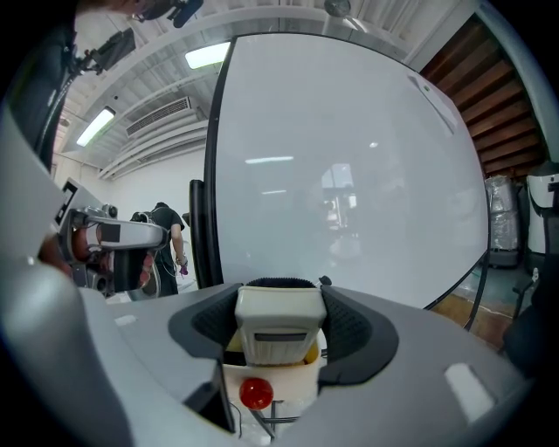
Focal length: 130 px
The real-world distance between the spot at pixel column 173, row 146 and the whiteboard at column 349, row 157 is approximately 285.3 cm.
A straight line from the spot at pixel column 273, row 273 to the eraser at column 278, row 328 would be 11.9 cm long.
Seen from the camera, the eraser at column 278, row 328 lies at a depth of 6.5 cm.
The spot at pixel column 327, row 303 has a depth from the camera of 7.0 cm.
The segment joining the spot at pixel column 209, row 203 and the spot at pixel column 341, row 237 has a length of 20.5 cm.
